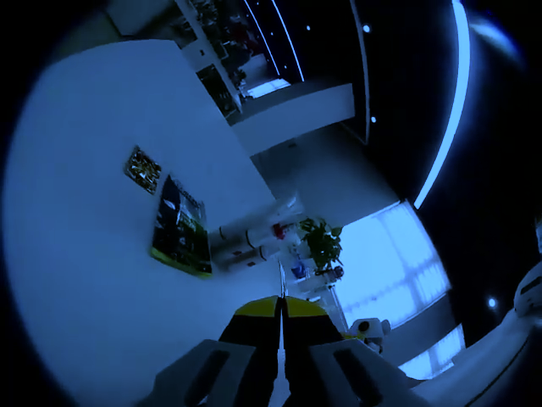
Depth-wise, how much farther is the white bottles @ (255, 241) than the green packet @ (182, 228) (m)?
0.05
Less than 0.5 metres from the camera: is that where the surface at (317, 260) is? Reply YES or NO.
NO.
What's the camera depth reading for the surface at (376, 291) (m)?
2.02
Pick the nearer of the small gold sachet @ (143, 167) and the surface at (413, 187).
small gold sachet @ (143, 167)
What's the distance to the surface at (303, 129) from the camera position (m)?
2.65
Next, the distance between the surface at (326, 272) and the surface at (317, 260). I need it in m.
0.11
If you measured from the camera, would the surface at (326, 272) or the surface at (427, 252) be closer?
surface at (326, 272)
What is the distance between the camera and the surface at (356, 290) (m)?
2.12
